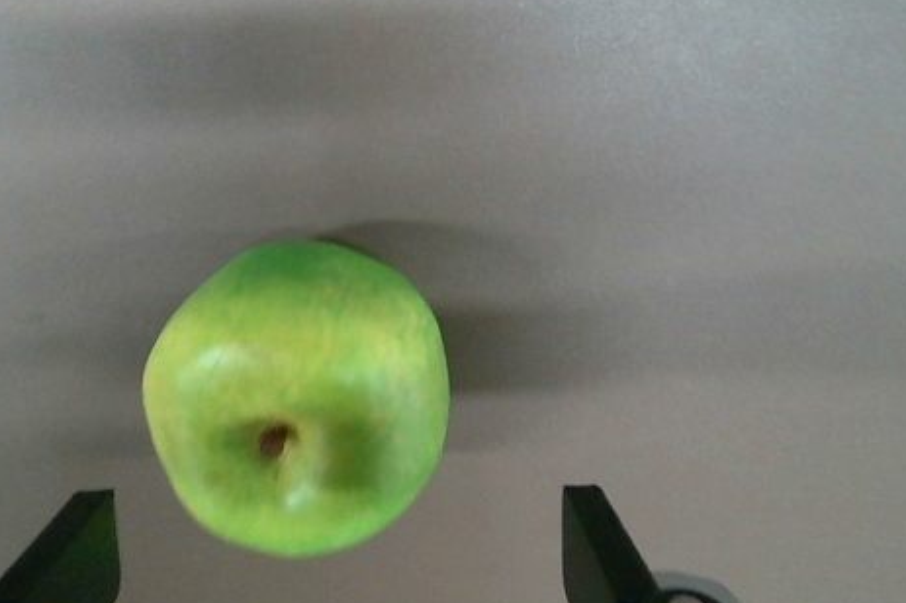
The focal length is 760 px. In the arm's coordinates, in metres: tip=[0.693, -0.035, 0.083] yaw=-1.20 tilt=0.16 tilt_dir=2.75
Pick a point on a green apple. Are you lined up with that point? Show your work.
Green apple: at (296, 390)
Spot straight below the gripper: (353, 455)
Error right in the image ~ -0.013 m
Error up in the image ~ 0.017 m
Image right, in the arm's axes = (cos(yaw), sin(yaw)) = (cos(-1.20), sin(-1.20)) = (0.362, -0.932)
Image up, in the arm's axes = (-sin(yaw), cos(yaw)) = (0.932, 0.362)
Move = error right * image right + error up * image up = -0.013 * (0.362, -0.932) + 0.017 * (0.932, 0.362) = (0.011, 0.018) m
Goal = tip + move = (0.693, -0.035) + (0.011, 0.018) = (0.704, -0.017) m
Length of the move = sqrt(0.011**2 + 0.018**2) = 0.021 m
Lined up (within 0.02 m)? 0.021 >= 0.02, so no
